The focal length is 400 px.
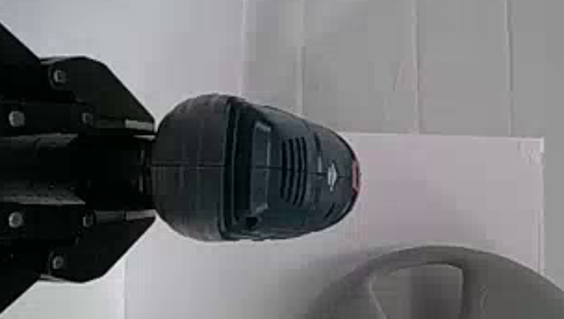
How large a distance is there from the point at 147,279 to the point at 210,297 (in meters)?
0.06

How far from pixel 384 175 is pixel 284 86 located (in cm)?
64.1

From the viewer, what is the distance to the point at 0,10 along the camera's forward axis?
23.6 centimetres

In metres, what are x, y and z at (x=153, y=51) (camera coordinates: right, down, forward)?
(-0.140, -0.119, 0.453)

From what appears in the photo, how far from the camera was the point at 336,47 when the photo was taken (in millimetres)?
986

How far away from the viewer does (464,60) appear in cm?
96.9

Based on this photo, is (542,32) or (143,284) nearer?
(143,284)

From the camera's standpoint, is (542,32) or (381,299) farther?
(542,32)

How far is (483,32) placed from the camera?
3.188 ft

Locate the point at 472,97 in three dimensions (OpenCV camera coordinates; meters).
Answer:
(0.473, -0.155, 0.962)

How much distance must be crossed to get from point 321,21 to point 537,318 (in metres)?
0.84

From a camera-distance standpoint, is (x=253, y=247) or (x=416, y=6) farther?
(x=416, y=6)

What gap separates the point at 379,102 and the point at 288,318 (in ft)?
2.30

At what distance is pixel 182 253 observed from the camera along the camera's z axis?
1.281 ft

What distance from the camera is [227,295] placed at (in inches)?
15.09

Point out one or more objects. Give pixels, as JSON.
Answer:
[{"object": "drill", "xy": [256, 167]}]

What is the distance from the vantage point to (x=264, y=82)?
3.243ft

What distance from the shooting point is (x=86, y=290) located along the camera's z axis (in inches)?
12.95
